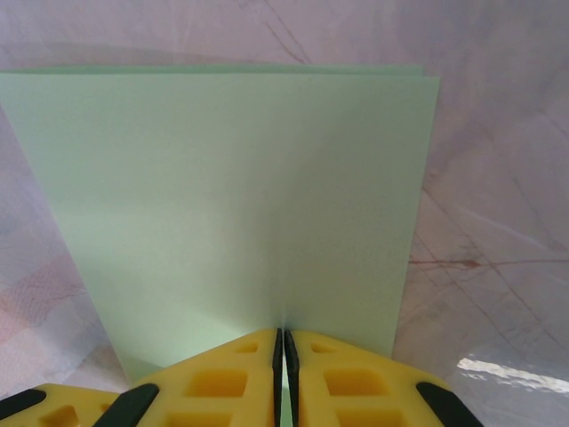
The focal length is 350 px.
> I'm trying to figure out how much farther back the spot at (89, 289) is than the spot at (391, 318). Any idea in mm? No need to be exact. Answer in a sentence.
I'd say 47 millimetres.
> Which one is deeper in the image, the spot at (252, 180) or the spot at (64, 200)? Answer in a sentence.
The more distant is the spot at (64, 200).
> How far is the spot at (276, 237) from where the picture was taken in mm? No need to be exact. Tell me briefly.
Somewhere near 77 millimetres.
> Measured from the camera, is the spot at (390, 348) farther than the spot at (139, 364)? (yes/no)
No
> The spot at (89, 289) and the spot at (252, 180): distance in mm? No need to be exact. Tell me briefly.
~86 millimetres
